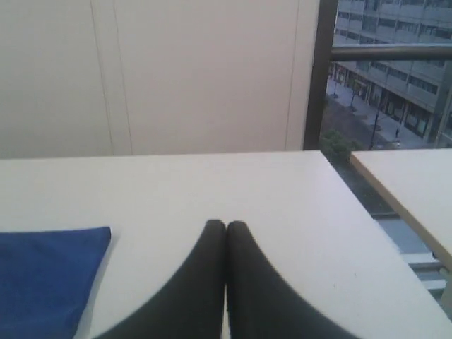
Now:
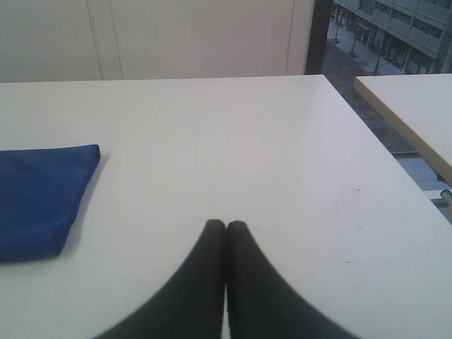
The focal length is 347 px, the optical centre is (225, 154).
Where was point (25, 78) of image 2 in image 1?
[40, 147]
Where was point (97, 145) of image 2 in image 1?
[108, 227]
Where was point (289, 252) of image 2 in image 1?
out of view
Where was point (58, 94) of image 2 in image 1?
[73, 170]
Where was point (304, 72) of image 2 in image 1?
[304, 135]
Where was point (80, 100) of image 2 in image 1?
[93, 176]
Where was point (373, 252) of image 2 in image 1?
out of view
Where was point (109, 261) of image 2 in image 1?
out of view
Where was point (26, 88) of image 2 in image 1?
[44, 164]
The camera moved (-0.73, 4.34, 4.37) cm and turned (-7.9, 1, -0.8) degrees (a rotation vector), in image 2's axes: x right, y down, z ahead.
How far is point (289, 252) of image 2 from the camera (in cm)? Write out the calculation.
Same point in image 1: out of view, so can't triangulate
Depth ≈ 34.3 cm
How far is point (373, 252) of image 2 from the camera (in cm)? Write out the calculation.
Same point in image 1: out of view, so can't triangulate
Depth ≈ 34.3 cm
